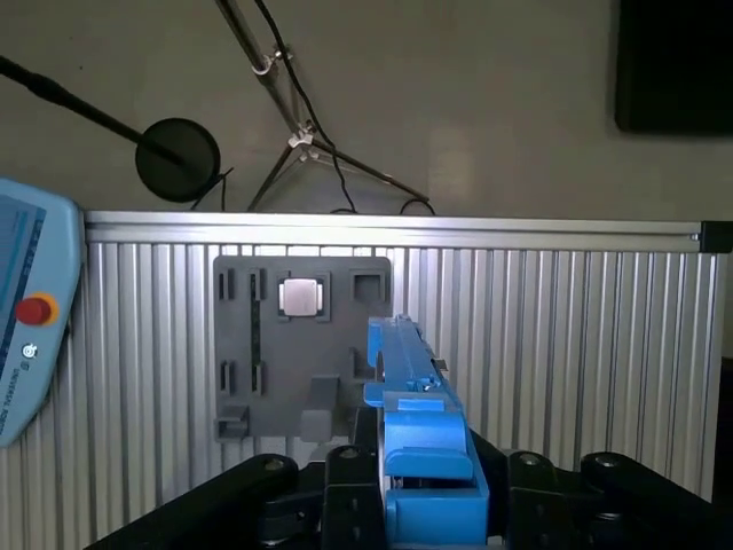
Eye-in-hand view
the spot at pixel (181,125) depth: 1.25 m
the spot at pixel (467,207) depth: 1.36 m
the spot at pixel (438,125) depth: 1.35 m
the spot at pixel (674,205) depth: 1.38 m
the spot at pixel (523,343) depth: 0.55 m
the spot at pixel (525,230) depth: 0.55 m
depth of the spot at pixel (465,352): 0.55 m
